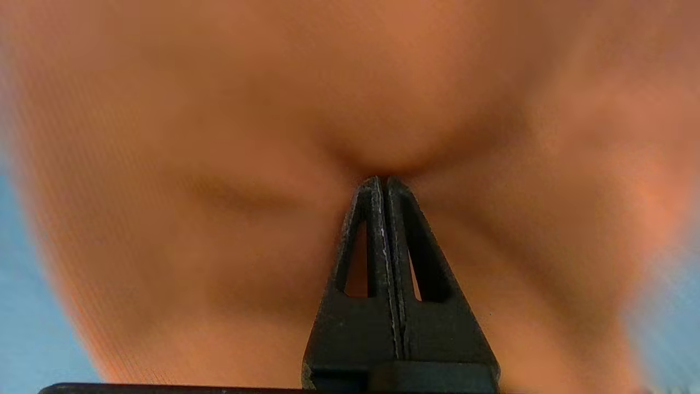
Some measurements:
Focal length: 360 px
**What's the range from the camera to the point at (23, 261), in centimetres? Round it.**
Roughly 13 centimetres from the viewpoint.

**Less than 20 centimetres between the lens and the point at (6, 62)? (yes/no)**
Yes.

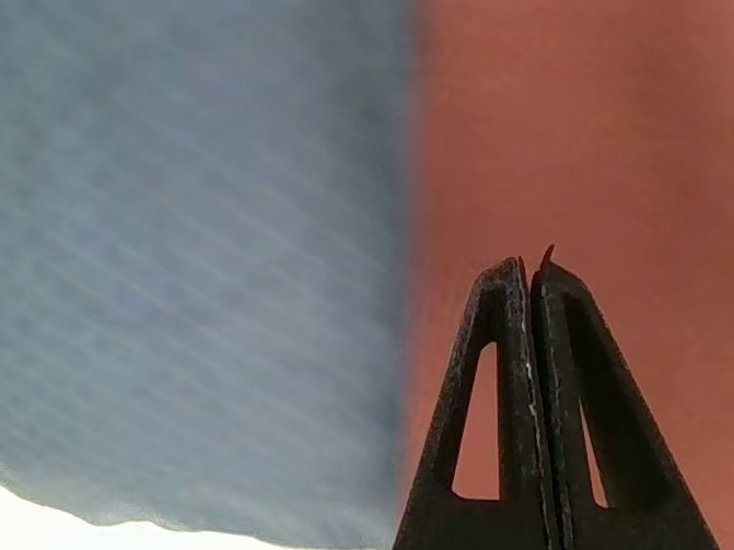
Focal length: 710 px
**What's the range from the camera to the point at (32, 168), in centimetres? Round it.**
Roughly 19 centimetres from the viewpoint.

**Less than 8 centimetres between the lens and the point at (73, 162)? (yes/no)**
No.

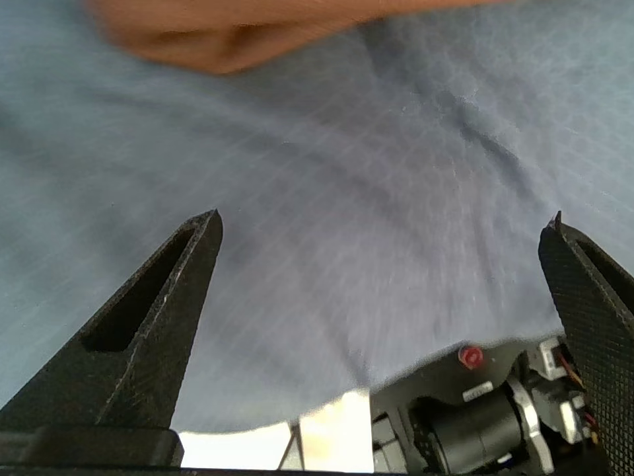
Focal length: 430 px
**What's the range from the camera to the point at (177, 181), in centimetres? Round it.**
Roughly 16 centimetres from the viewpoint.

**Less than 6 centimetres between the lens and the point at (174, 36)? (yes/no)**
No.

